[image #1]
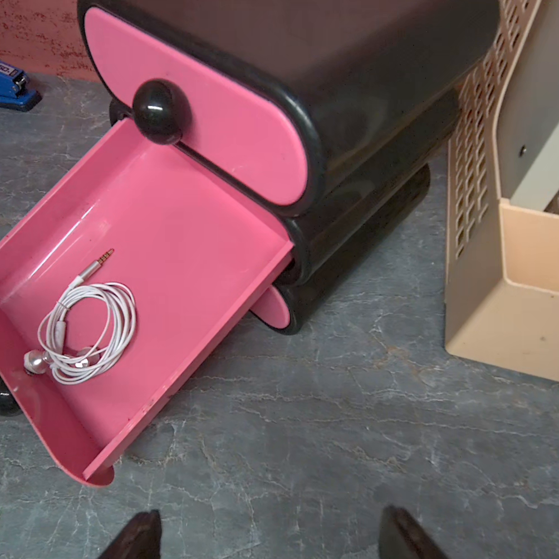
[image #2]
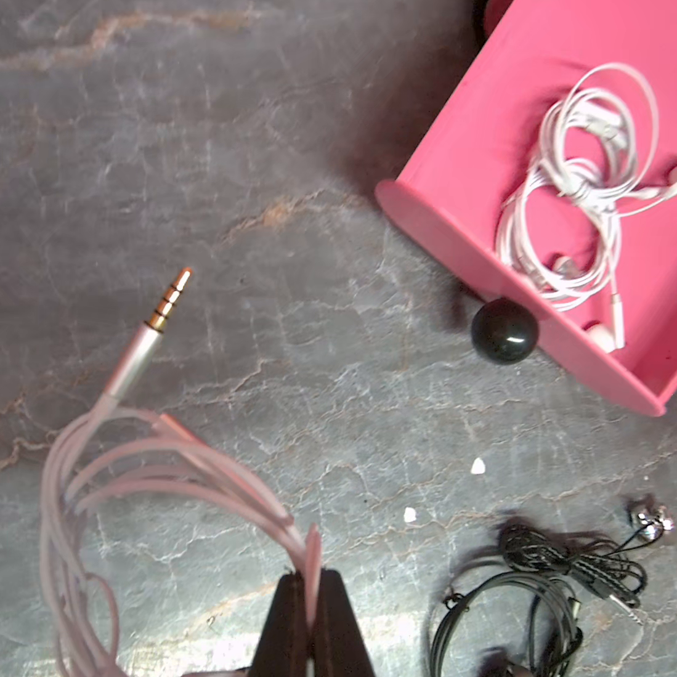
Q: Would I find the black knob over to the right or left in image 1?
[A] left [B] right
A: A
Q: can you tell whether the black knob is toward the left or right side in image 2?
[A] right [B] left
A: A
